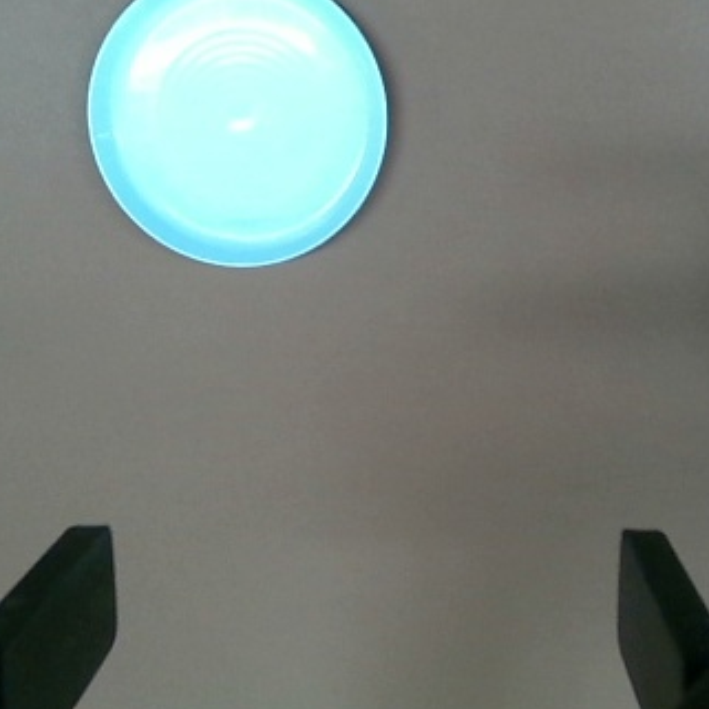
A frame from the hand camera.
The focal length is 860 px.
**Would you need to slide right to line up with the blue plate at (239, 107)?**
No

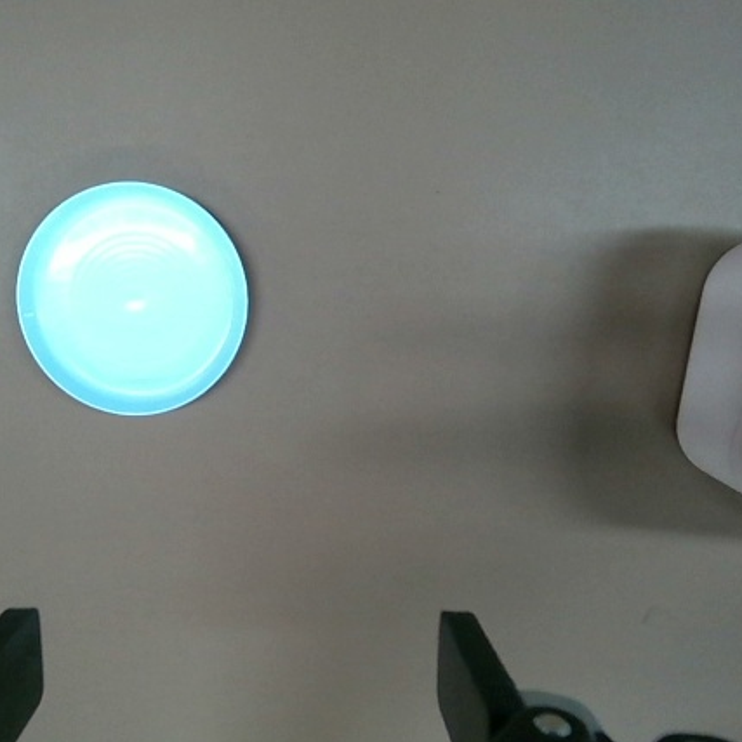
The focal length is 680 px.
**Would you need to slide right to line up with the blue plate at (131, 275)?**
No

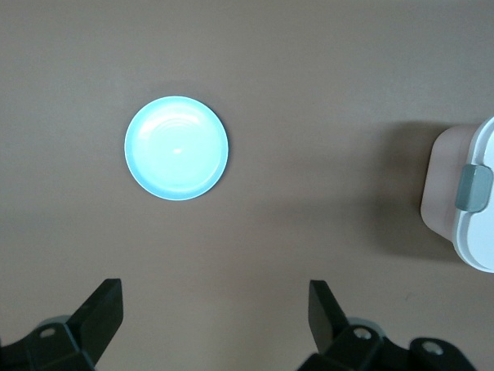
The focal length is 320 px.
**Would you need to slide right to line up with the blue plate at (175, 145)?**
No

